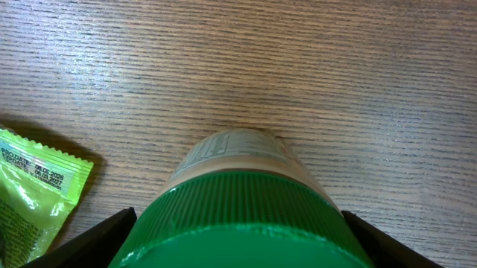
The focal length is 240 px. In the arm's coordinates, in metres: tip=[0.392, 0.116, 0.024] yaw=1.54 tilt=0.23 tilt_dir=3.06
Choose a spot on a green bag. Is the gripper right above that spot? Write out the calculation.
Green bag: at (43, 174)
Going straight down, the gripper lands at: (235, 185)
Offset right in the image ≈ -0.096 m
Offset up in the image ≈ 0.009 m
Image right, in the arm's axes = (cos(yaw), sin(yaw)) = (cos(1.54), sin(1.54)) = (0.031, 1.000)
Image up, in the arm's axes = (-sin(yaw), cos(yaw)) = (-1.000, 0.031)
Move = offset right · image right + offset up · image up = -0.096 · (0.031, 1.000) + 0.009 · (-1.000, 0.031) = (-0.012, -0.096) m
New position = tip + move = (0.392, 0.116) + (-0.012, -0.096) = (0.380, 0.020) m
Length of the move = √((-0.012)² + (-0.096)²) = 0.097 m
Lined up (within 0.02 m)? 0.097 ≥ 0.02, so no
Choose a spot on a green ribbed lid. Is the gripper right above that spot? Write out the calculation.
Green ribbed lid: at (237, 219)
Going straight down, the gripper lands at: (235, 185)
Offset right in the image ≈ 0.000 m
Offset up in the image ≈ 0.027 m (measured in the arm's xy plane; from this camera angle, the point appears below the landing spot)
Image right, in the arm's axes = (cos(yaw), sin(yaw)) = (cos(1.54), sin(1.54)) = (0.031, 1.000)
Image up, in the arm's axes = (-sin(yaw), cos(yaw)) = (-1.000, 0.031)
Move = offset right · image right + offset up · image up = 0.000 · (0.031, 1.000) + 0.027 · (-1.000, 0.031) = (-0.027, 0.001) m
New position = tip + move = (0.392, 0.116) + (-0.027, 0.001) = (0.365, 0.117) m
Length of the move = √((-0.027)² + 0.001²) = 0.027 m
Lined up (within 0.02 m)? 0.027 ≥ 0.02, so no
